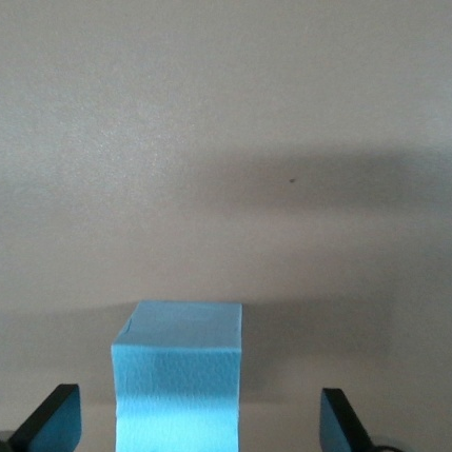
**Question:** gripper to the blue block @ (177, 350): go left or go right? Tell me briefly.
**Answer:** From the hand's current position, the blue block @ (177, 350) is to the left.

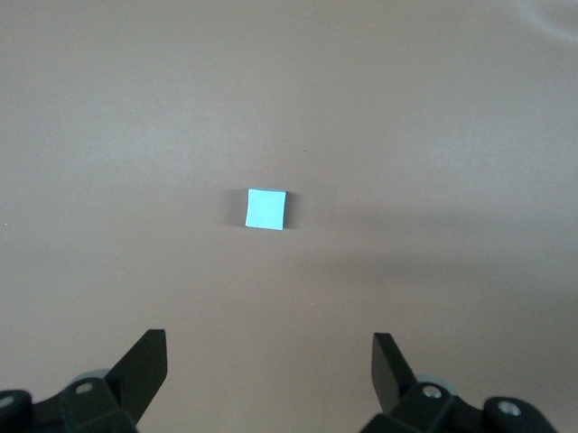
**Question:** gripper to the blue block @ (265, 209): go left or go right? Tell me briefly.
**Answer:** From the hand's current position, the blue block @ (265, 209) is to the left.

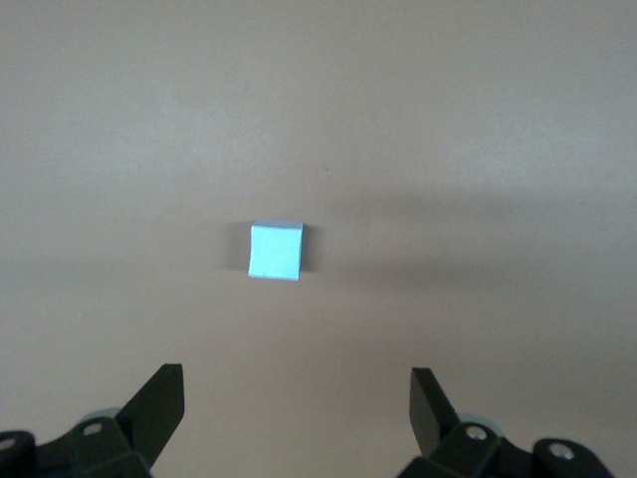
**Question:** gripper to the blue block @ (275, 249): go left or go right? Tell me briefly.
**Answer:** From the hand's current position, the blue block @ (275, 249) is to the left.

